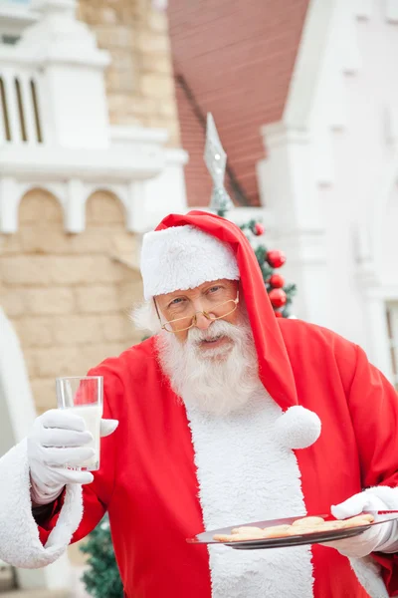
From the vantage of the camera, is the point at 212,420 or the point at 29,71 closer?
the point at 212,420

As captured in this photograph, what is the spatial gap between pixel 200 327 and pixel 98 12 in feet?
13.7

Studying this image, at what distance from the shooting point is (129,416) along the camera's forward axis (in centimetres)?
261

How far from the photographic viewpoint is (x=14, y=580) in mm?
5188

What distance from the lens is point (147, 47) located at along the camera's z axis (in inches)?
251

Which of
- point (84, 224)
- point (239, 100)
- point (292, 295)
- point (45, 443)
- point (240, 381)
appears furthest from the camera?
point (239, 100)

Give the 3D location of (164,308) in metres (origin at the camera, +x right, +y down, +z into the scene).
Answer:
(-0.09, 0.02, 2.66)

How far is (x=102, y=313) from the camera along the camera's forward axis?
5.10 meters

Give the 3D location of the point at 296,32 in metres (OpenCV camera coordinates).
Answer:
(0.72, -1.98, 7.68)

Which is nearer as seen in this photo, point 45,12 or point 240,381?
point 240,381

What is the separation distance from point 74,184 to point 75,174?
5 cm

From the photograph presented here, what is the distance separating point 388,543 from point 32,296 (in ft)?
9.47

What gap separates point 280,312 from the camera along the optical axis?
377 centimetres

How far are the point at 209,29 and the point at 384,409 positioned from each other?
20.0ft

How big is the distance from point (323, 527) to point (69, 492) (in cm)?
58

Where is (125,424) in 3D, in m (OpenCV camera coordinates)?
(-0.18, 0.32, 2.61)

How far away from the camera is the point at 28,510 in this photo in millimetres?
2268

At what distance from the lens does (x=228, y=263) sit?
264cm

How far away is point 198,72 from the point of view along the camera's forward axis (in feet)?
26.4

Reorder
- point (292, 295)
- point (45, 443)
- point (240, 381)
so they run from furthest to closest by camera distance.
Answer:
1. point (292, 295)
2. point (240, 381)
3. point (45, 443)

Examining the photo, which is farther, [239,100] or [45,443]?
[239,100]

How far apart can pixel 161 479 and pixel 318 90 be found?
5.08 m

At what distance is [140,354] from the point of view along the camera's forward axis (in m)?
2.80
